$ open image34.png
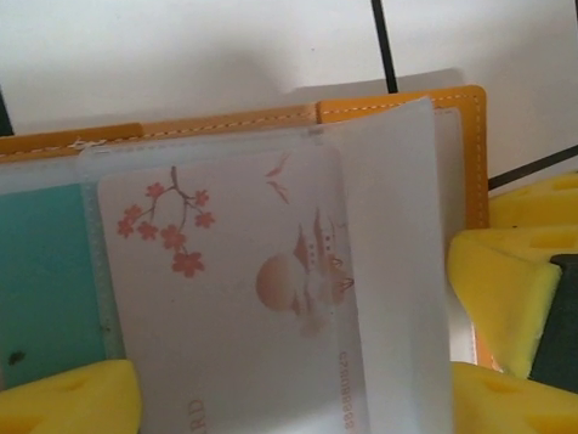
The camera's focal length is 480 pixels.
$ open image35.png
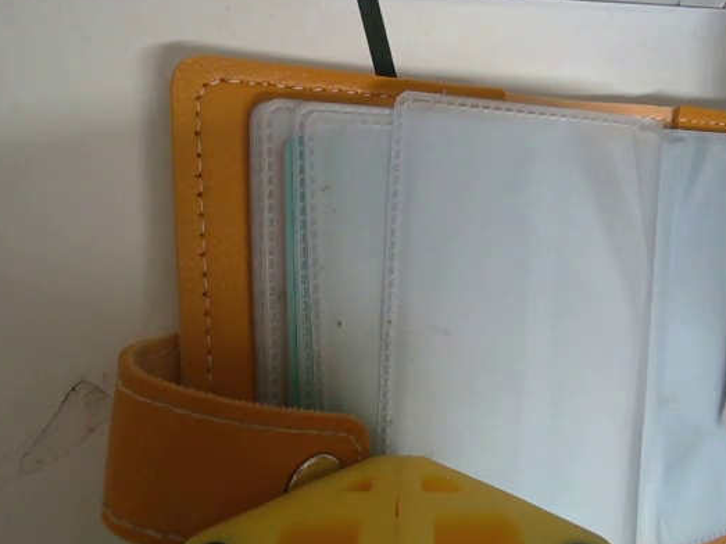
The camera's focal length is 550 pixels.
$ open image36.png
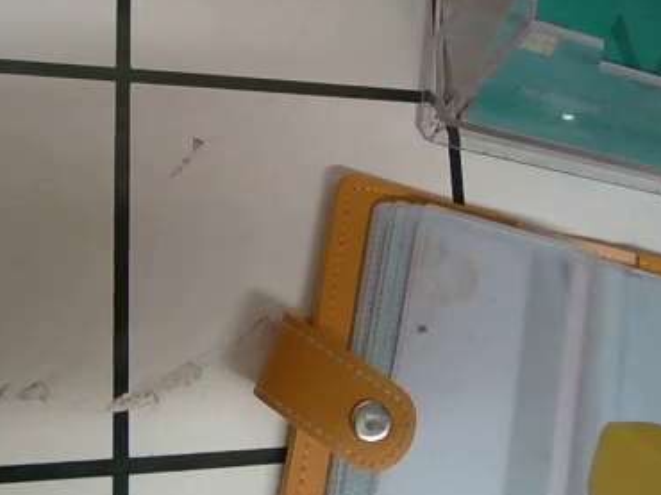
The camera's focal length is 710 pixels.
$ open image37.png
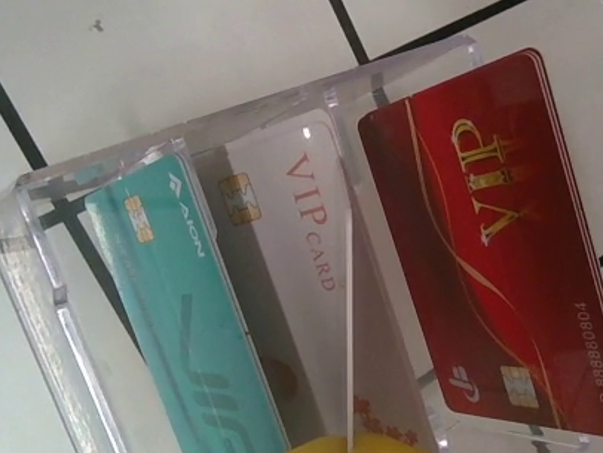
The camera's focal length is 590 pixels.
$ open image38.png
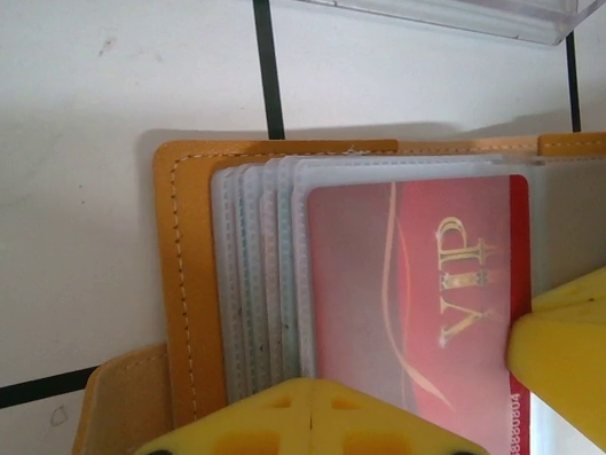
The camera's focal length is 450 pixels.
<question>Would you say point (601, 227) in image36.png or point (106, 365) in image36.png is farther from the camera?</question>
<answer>point (601, 227) in image36.png</answer>
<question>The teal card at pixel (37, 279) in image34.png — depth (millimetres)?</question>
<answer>82</answer>
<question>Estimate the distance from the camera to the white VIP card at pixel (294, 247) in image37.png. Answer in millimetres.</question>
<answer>131</answer>
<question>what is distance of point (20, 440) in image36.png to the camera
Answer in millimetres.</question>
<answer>161</answer>
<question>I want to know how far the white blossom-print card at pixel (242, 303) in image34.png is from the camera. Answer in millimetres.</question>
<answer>102</answer>
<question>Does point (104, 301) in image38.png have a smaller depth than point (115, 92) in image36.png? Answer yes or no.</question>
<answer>yes</answer>
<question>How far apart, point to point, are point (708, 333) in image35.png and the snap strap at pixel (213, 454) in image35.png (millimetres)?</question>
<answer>110</answer>
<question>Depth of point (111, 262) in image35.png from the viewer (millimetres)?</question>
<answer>84</answer>
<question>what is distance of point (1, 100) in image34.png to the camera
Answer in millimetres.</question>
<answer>90</answer>
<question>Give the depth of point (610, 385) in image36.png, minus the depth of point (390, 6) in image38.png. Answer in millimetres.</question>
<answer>103</answer>
